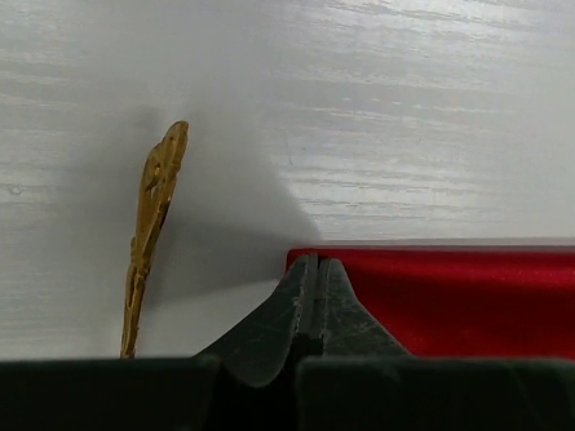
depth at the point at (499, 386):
3cm
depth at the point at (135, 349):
15cm
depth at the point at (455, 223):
16cm
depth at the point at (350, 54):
13cm
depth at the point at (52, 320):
14cm
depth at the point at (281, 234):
15cm
